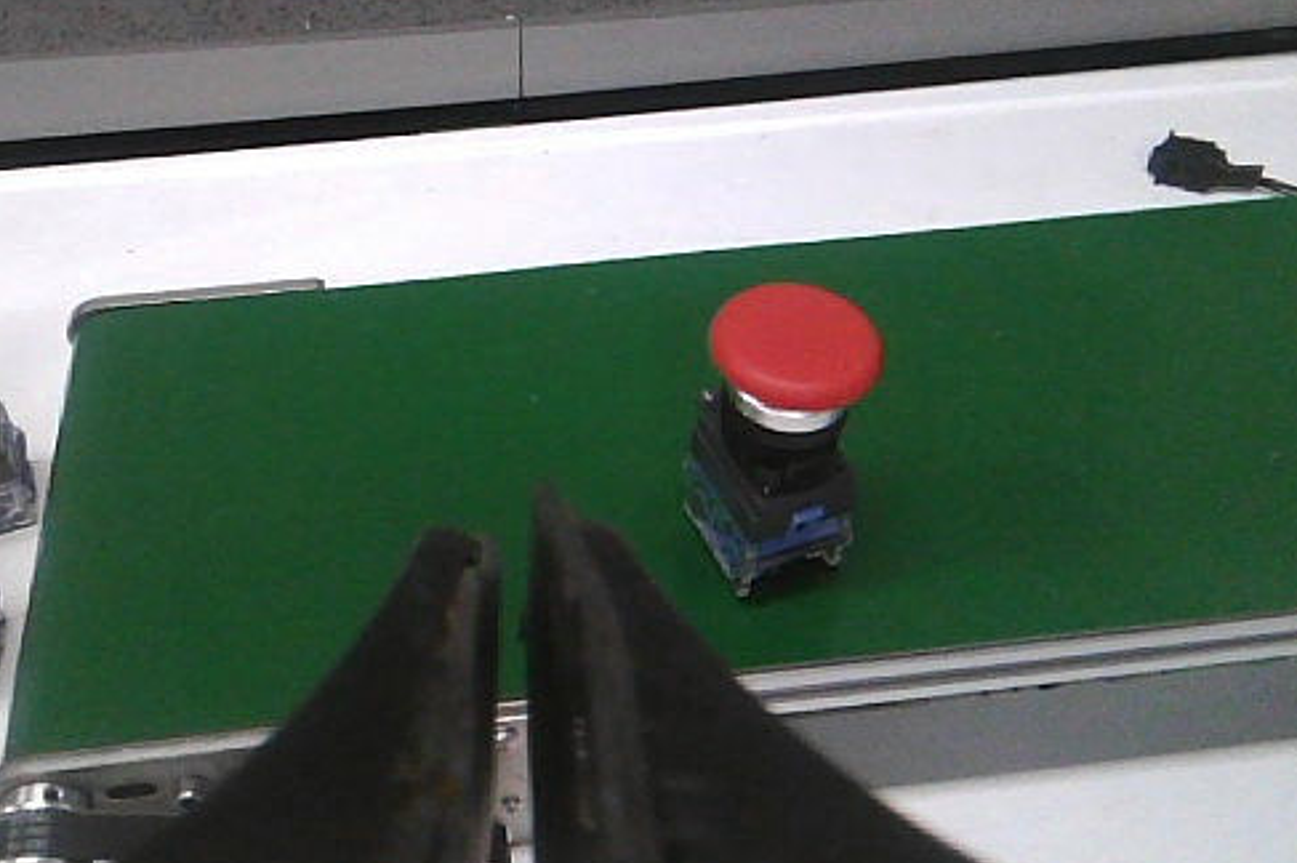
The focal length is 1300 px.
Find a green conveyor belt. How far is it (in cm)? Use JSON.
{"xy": [1101, 438], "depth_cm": 36.7}
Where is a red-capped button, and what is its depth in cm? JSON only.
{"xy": [792, 344], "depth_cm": 29.8}
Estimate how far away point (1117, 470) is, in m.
0.36
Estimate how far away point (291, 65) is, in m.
0.56
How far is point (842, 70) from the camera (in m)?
0.60
